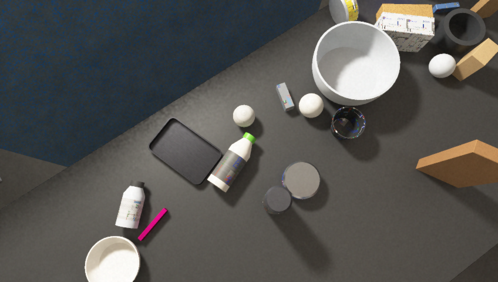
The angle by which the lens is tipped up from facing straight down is 13°.
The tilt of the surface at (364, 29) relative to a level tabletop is 87°.
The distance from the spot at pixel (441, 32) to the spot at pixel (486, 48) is 10.8 cm.
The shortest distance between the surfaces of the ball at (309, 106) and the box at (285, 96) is 1.0 cm.
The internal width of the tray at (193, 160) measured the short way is 9.2 cm.
